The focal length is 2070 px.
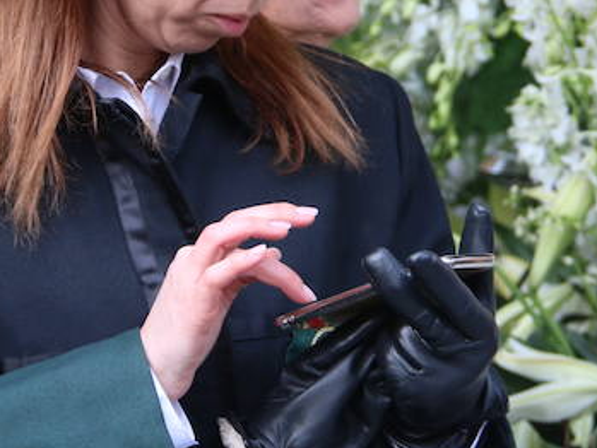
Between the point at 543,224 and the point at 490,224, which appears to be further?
the point at 543,224

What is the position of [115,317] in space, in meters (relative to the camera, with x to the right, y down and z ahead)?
(-0.16, 0.08, 1.80)

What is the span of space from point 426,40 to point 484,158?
22 cm

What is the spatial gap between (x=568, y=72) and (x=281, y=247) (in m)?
1.00

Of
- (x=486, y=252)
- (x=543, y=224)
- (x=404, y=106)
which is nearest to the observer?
(x=486, y=252)

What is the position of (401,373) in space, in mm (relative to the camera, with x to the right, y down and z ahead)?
(85, 124, 1735)

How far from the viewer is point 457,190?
3.38m

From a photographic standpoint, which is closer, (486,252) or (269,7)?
(486,252)

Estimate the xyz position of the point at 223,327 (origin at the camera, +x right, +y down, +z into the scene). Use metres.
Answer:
(-0.07, 0.09, 1.86)

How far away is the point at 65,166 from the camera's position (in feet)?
6.06

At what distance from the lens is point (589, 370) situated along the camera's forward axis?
2.74 meters

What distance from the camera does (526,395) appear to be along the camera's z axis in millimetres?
2701

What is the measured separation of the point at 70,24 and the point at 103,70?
59 millimetres

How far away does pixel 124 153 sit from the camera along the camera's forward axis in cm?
187

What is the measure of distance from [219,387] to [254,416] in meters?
0.07

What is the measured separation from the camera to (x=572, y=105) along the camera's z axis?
2936 mm

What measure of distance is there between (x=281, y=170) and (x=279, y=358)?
7.2 inches

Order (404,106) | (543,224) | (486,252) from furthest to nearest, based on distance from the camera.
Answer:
(543,224) → (404,106) → (486,252)

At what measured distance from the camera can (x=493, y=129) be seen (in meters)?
3.29

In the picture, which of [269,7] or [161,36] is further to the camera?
[269,7]

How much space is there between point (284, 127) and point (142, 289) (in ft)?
0.80

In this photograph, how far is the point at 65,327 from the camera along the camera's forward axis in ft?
5.86

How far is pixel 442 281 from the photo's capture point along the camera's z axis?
5.47 ft
